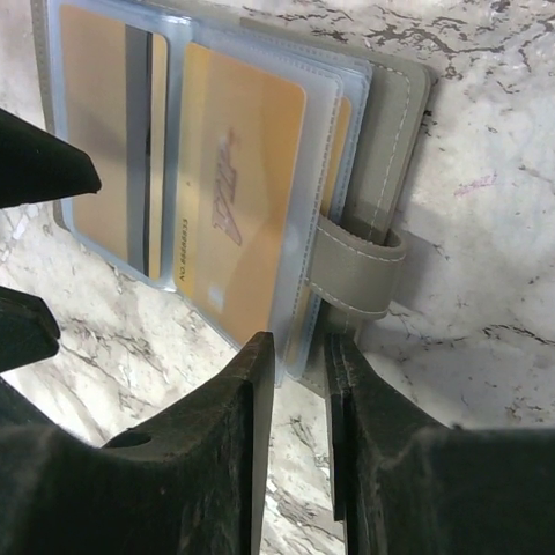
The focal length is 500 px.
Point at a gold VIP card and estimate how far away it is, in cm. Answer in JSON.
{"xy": [243, 104], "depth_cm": 13.8}
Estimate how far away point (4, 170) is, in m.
0.15
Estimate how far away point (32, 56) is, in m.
0.21
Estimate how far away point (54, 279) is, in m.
0.26
